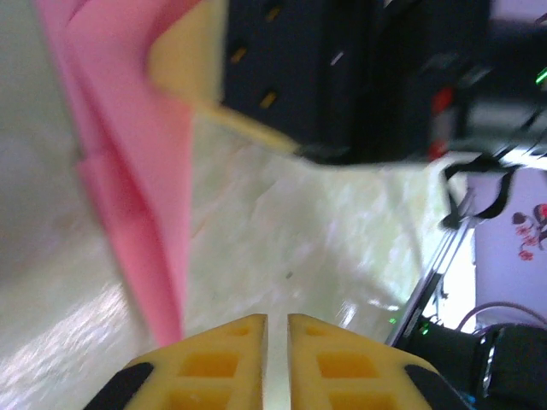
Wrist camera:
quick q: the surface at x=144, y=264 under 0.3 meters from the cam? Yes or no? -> yes
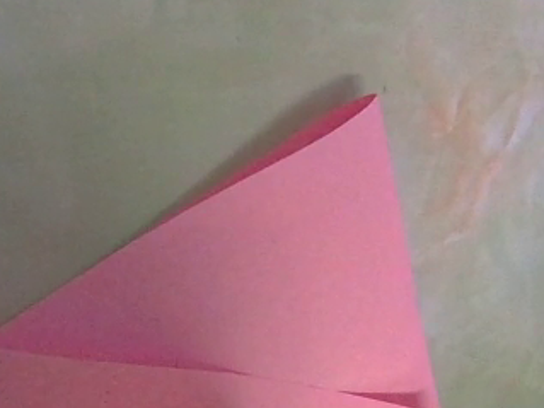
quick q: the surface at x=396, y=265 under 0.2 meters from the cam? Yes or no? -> yes
